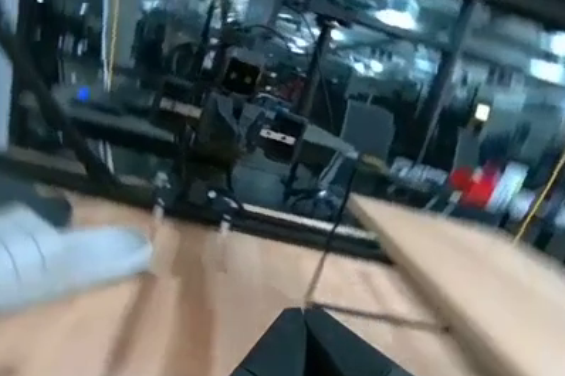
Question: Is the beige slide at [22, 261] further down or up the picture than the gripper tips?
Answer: Up

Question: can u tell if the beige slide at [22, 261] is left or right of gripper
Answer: Left

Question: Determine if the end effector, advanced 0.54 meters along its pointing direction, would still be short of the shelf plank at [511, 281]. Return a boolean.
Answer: False

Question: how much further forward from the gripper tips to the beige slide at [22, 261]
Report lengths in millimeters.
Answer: 269 millimeters

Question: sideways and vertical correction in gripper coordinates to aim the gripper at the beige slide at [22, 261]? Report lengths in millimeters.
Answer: Left 221 millimeters, then down 94 millimeters

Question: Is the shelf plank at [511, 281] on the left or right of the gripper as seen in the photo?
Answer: Right

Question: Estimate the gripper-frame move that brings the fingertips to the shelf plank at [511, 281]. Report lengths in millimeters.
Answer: Right 185 millimeters, then down 97 millimeters, then forward 236 millimeters

